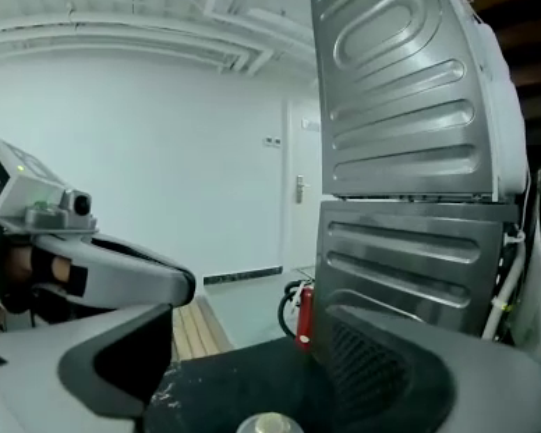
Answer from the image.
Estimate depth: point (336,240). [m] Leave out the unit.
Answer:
0.6
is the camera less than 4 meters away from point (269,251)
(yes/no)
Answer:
Yes.
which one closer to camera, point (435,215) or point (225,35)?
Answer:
point (435,215)
